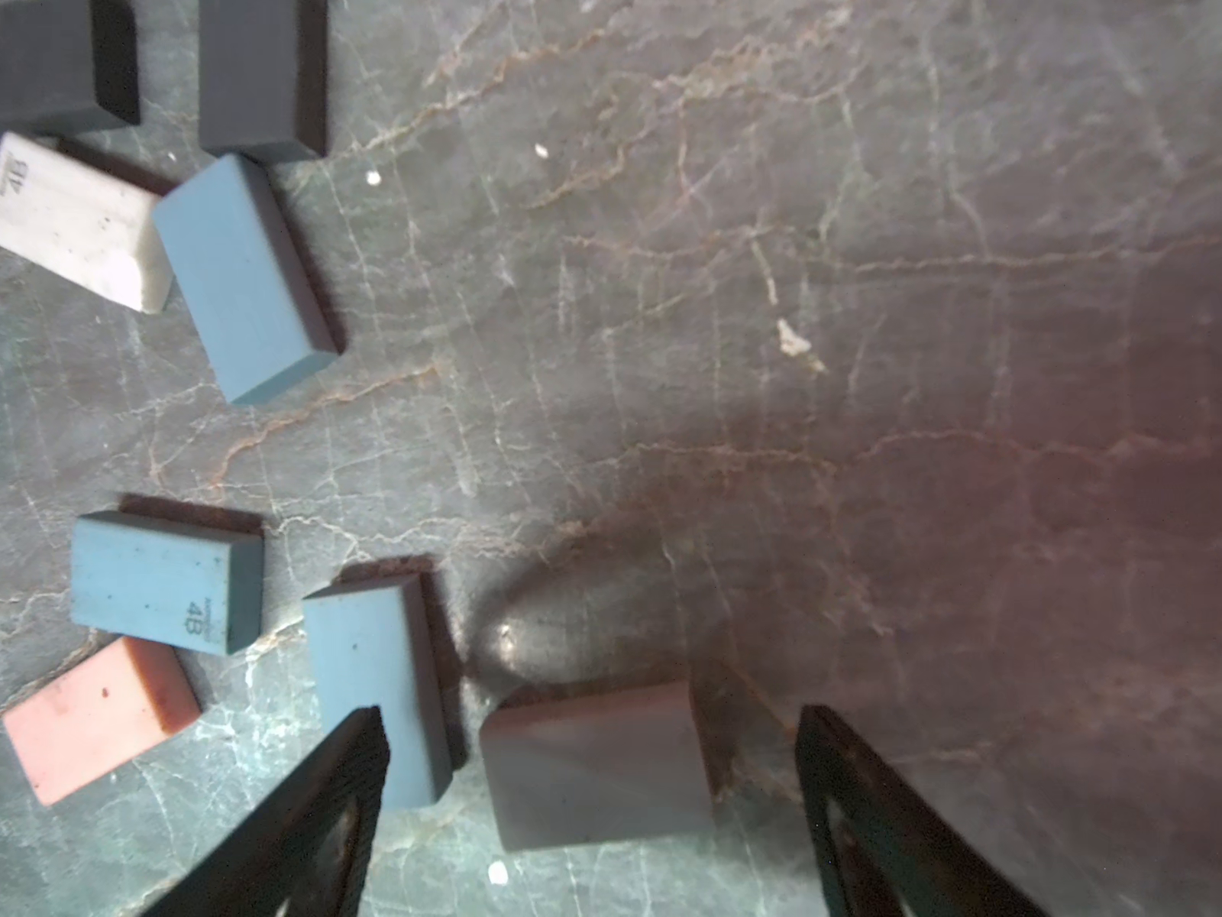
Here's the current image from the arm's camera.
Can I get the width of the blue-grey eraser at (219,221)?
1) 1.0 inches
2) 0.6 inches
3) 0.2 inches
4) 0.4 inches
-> 1) 1.0 inches
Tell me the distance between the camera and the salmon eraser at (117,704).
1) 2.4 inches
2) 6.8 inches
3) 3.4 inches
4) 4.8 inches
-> 4) 4.8 inches
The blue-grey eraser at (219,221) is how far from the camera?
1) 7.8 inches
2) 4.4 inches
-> 2) 4.4 inches
